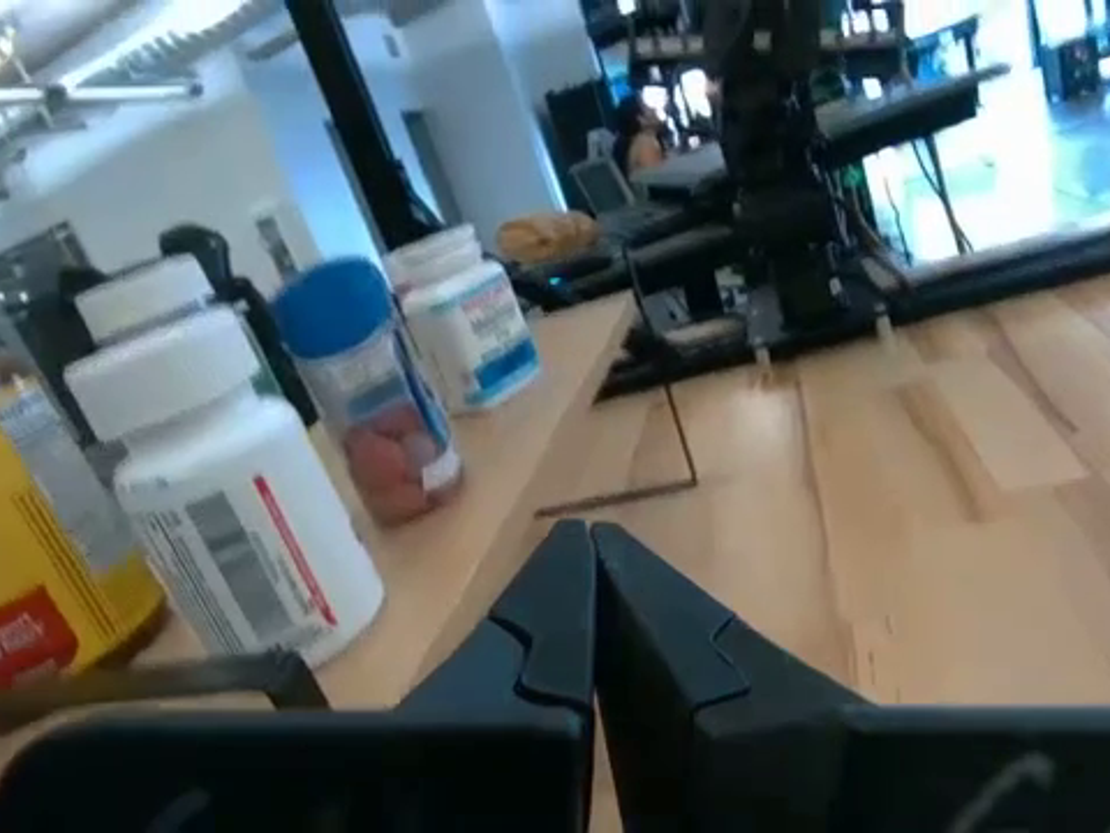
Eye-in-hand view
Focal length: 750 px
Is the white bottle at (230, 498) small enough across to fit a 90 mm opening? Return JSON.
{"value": true}
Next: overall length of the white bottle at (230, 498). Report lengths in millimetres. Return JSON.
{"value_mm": 95}
